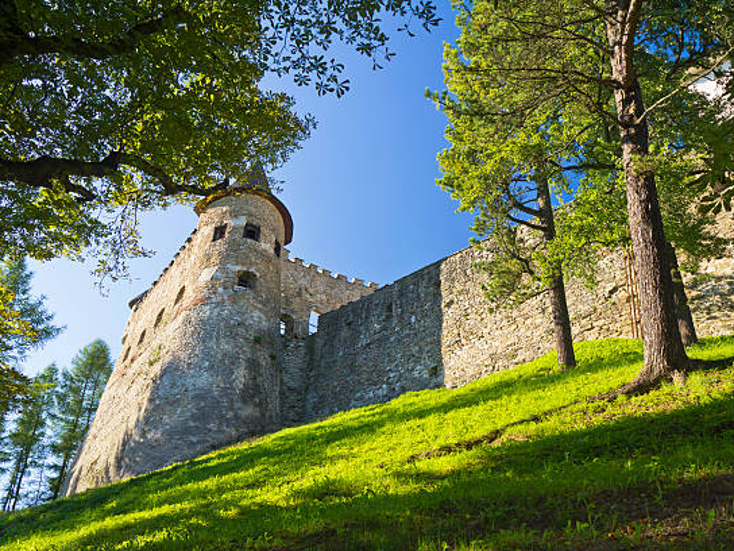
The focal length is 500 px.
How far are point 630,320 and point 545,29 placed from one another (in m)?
7.33

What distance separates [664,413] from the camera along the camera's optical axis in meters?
5.65

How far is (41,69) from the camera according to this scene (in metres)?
6.84

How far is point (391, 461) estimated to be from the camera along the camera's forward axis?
23.1 ft

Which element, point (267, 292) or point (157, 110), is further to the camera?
point (267, 292)

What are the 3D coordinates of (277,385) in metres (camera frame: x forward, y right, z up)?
(21.00, -3.79, -4.65)

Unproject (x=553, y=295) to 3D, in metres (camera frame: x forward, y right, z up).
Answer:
(11.22, 4.24, -0.45)

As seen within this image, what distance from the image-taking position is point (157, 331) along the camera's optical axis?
2378 centimetres

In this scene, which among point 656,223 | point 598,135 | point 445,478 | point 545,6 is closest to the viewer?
point 445,478

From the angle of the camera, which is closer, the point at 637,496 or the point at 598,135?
the point at 637,496

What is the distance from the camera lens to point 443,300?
60.5ft

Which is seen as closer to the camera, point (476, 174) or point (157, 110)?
point (157, 110)

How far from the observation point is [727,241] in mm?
10378

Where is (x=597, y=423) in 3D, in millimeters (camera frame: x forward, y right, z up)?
(6013, 2803, -1801)

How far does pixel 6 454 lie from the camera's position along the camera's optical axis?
99.8 feet

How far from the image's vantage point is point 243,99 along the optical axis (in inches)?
344

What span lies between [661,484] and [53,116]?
347 inches

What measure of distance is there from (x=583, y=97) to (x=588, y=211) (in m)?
2.20

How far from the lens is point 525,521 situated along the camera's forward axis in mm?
3871

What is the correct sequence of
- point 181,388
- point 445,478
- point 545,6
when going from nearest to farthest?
point 445,478
point 545,6
point 181,388

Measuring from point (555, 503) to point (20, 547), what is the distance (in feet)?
28.4

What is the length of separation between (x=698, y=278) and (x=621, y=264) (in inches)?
94.7

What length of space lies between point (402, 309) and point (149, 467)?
10.6m
